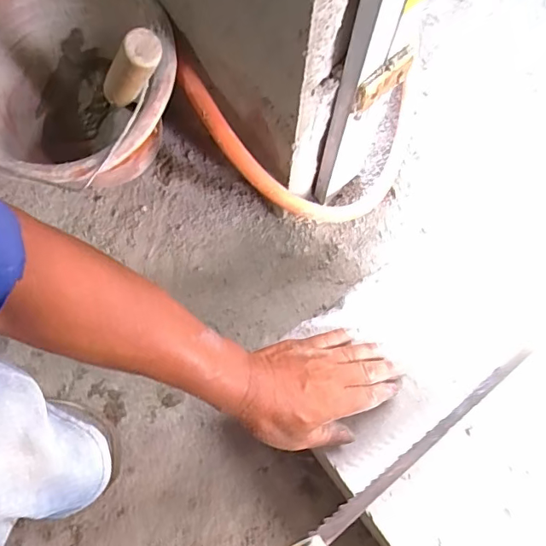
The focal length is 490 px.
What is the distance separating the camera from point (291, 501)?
55.0 centimetres

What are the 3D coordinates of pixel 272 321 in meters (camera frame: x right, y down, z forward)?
(-0.001, 0.060, 0.611)

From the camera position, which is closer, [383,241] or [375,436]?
[375,436]

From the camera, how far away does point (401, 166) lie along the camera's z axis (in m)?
0.678

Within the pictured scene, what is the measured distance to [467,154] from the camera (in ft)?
2.299

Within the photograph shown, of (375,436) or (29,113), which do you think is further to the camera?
(29,113)

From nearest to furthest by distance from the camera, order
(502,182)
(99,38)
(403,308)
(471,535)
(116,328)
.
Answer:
(116,328) < (471,535) < (403,308) < (99,38) < (502,182)

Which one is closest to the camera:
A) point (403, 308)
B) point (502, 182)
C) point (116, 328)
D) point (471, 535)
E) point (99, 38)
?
point (116, 328)

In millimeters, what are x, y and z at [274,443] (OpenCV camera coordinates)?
(1, 145, 422)

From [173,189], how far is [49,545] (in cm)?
43.5

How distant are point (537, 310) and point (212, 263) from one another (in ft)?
1.353

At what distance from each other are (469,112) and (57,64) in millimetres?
572

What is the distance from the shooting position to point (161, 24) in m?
0.505

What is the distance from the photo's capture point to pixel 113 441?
535 millimetres

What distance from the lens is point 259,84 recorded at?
1.539ft

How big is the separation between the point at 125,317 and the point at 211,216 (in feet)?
1.101

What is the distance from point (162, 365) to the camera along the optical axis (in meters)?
0.362

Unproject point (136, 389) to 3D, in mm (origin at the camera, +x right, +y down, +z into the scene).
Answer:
(-161, 137, 581)

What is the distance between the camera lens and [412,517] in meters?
0.455

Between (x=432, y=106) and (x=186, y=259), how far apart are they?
0.417 m

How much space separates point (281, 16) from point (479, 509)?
1.510 feet

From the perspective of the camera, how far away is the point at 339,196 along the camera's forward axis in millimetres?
661

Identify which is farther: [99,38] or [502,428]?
[99,38]
